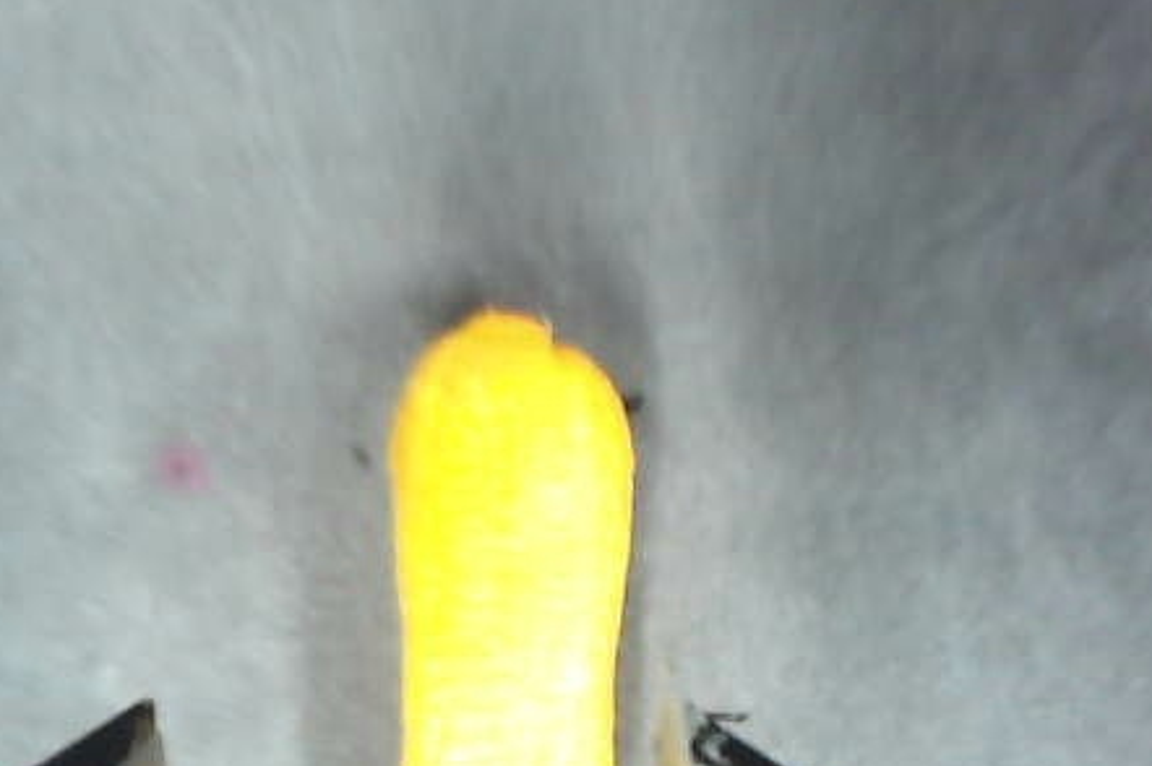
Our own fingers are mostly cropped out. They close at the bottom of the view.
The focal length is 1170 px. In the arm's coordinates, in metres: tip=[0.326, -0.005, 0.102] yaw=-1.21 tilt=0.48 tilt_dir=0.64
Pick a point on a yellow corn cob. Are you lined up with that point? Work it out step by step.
Yellow corn cob: at (512, 433)
Where the gripper would land: (466, 696)
Offset right in the image: about 0.008 m
Offset up in the image: about 0.043 m
Image right, in the arm's axes = (cos(yaw), sin(yaw)) = (cos(-1.21), sin(-1.21)) = (0.353, -0.936)
Image up, in the arm's axes = (-sin(yaw), cos(yaw)) = (0.936, 0.353)
Move = offset right * image right + offset up * image up = 0.008 * (0.353, -0.936) + 0.043 * (0.936, 0.353) = (0.043, 0.008) m
New position = tip + move = (0.326, -0.005) + (0.043, 0.008) = (0.369, 0.003) m
Length of the move = sqrt(0.043^2 + 0.008^2) = 0.044 m
Lined up (within 0.02 m)? 0.044 >= 0.02, so no
